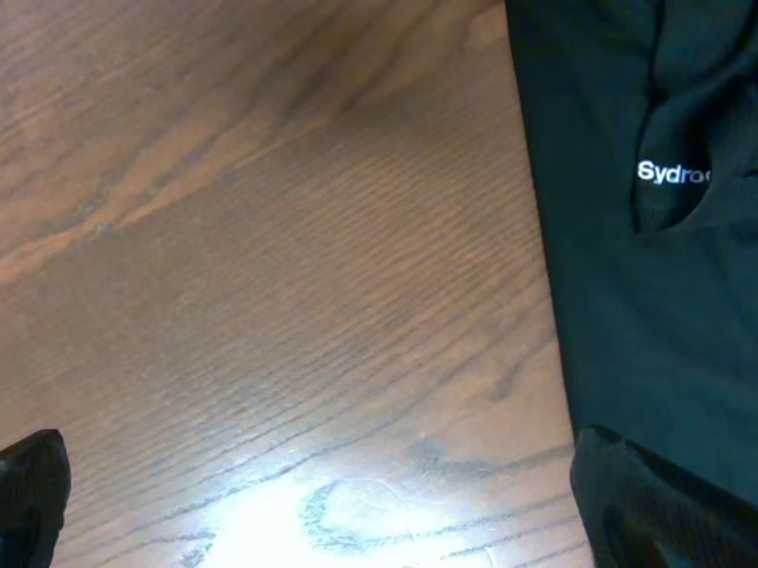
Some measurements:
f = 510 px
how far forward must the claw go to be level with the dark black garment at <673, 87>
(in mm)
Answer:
Still 206 mm.
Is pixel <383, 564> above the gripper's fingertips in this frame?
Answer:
No.
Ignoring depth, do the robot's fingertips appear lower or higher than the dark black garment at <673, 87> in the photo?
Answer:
The robot's fingertips are lower in the photo.
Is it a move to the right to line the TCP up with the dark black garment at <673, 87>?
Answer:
Yes
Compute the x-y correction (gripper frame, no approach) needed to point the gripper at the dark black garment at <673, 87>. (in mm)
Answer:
Go 181 mm to the right and 54 mm up.
